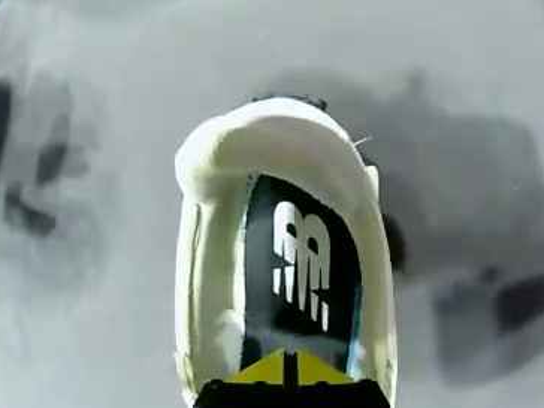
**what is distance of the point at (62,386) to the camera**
21.0 centimetres

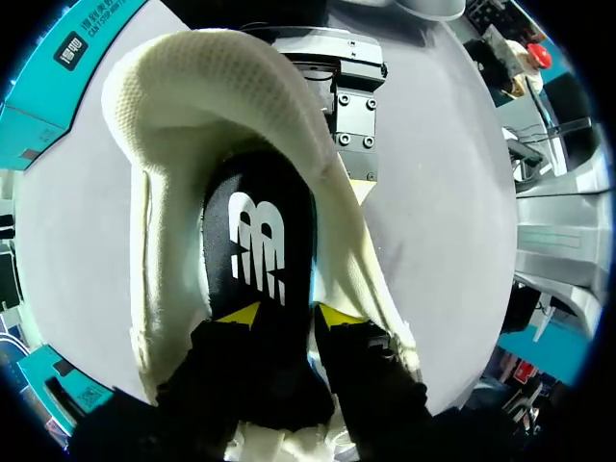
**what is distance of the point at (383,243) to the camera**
14.5 centimetres

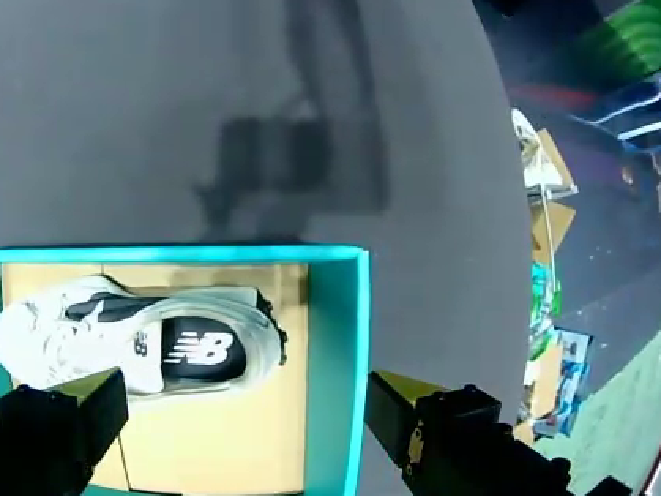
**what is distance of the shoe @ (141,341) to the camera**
20.6 centimetres

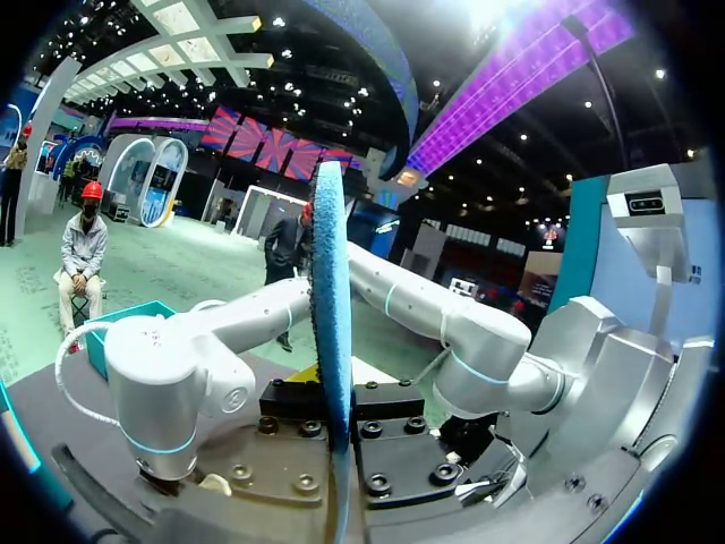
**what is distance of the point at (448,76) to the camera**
304.2 centimetres

